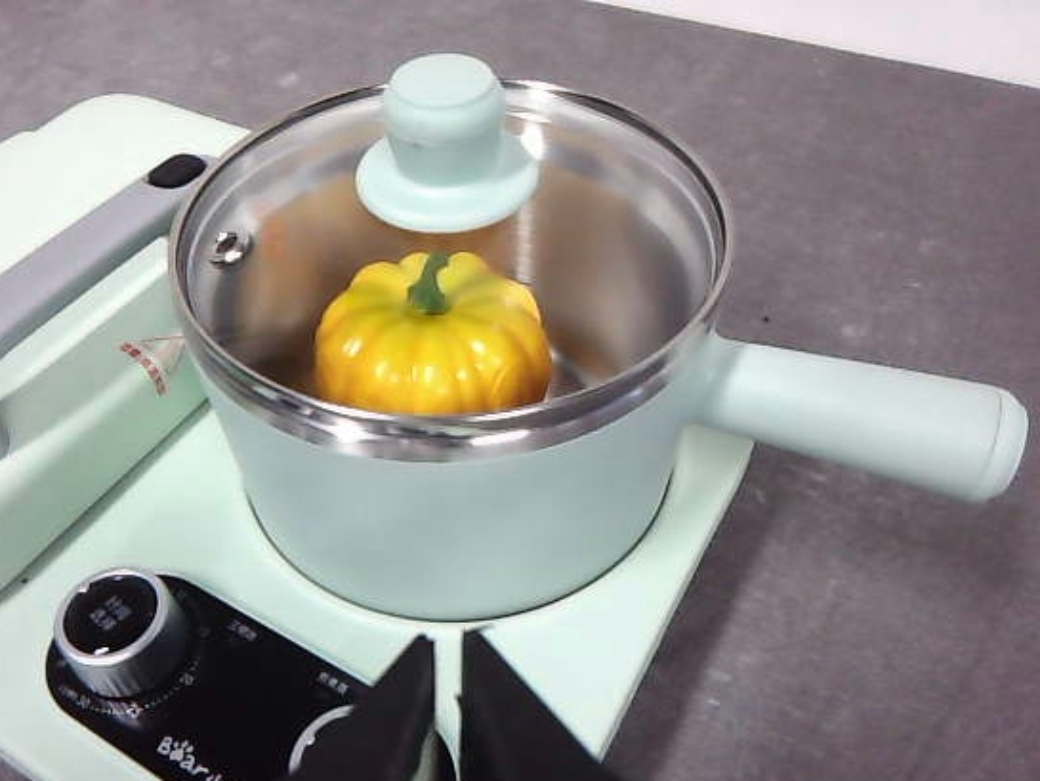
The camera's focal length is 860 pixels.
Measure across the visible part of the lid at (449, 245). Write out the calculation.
Real size ≈ 9.8 cm
Edges: (420, 459), (474, 69)
Apparent size = √((474 − 420)² + (459 − 69)²) = 394 px
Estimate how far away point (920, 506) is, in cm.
35.2
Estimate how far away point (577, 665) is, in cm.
25.5
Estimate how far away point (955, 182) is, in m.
0.493
